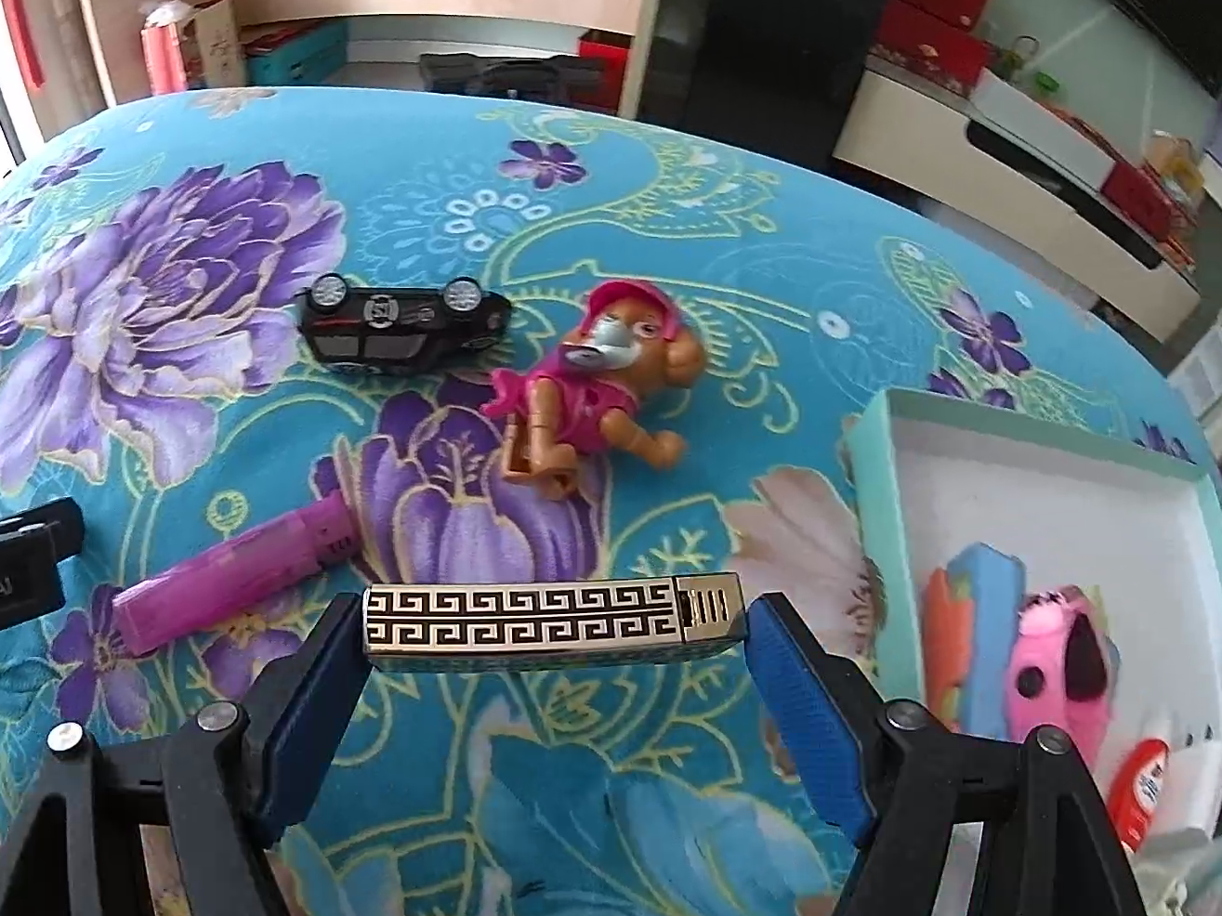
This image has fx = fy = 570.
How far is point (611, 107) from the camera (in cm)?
115.3
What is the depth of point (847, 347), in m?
0.215
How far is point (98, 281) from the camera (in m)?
0.205
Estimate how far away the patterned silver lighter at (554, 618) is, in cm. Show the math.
Actual size ≈ 1.7 cm
Edge pixels: (553, 583), (556, 666)
Apparent size = √((556 − 553)² + (666 − 583)²) = 83 px
Depth = focal length × actual size / apparent size = 570 × 1.7 / 83 = 11.7 cm
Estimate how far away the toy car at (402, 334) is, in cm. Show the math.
Actual size ≈ 2.7 cm
Edge pixels: (401, 374), (404, 288)
Apparent size = √((404 − 401)² + (374 − 288)²) = 86 px
Depth = focal length × actual size / apparent size = 570 × 2.7 / 86 = 17.9 cm
